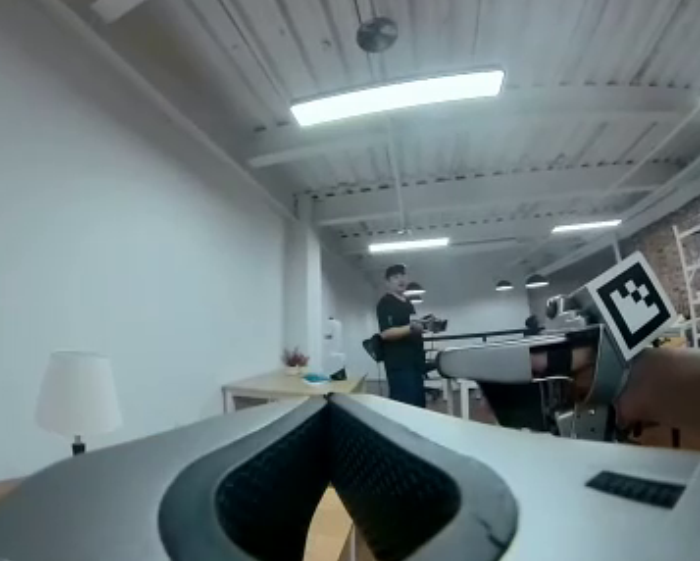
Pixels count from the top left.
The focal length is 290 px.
the spot at 99,46 compared to the spot at 212,173, nearer - the spot at 99,46
depth at the spot at 400,110 - 6 feet
the spot at 161,73 distance from viewpoint - 4 feet
the spot at 283,234 observed depth - 9 feet
